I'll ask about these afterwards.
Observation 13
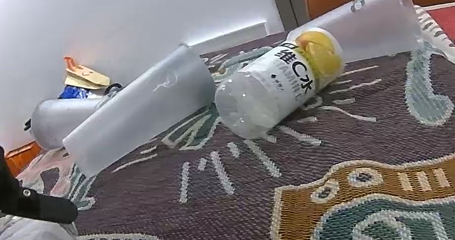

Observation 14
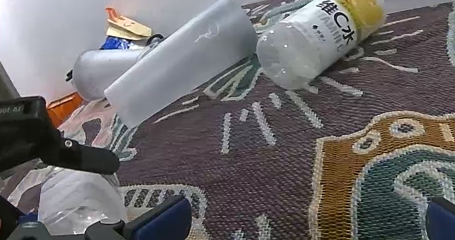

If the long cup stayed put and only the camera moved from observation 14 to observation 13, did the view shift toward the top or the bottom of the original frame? the top
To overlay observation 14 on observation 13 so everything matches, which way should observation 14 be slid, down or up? down
